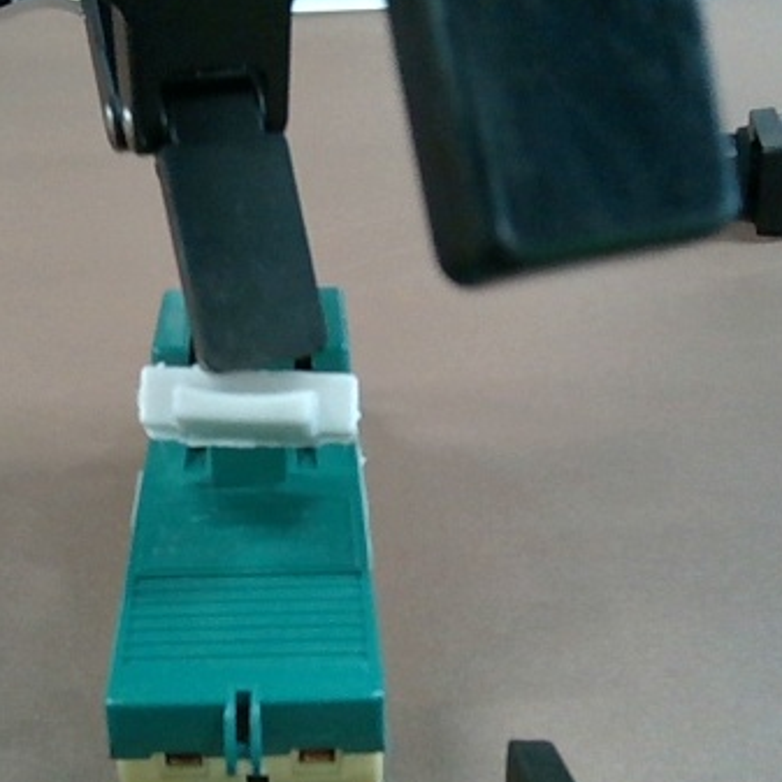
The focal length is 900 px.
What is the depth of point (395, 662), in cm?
17.8
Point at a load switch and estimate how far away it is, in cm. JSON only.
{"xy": [244, 606], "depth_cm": 15.1}
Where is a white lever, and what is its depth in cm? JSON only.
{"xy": [244, 404], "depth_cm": 15.7}
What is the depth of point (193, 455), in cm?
18.3
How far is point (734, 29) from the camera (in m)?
0.598
